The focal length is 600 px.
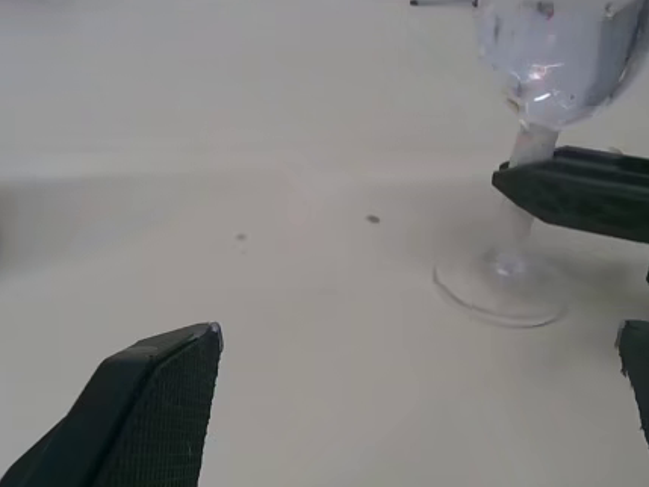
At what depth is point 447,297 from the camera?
0.915ft

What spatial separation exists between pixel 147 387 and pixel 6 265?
0.217 metres

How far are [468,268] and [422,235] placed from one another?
34mm

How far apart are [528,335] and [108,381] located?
227mm

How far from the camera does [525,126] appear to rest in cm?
24.1

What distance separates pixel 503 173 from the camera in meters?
0.256

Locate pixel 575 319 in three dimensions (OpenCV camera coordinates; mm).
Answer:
(120, 37, 276)

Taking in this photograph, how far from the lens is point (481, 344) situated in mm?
256

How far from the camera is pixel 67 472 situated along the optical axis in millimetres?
61

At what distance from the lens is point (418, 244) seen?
30.9 cm

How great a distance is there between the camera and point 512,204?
10.75 inches

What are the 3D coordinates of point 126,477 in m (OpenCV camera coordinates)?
(-0.022, 0.026, 0.066)

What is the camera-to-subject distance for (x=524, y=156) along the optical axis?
0.246 metres

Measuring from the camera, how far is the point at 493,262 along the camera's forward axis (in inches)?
11.86

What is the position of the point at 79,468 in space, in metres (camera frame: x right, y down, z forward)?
(-0.025, 0.023, 0.061)
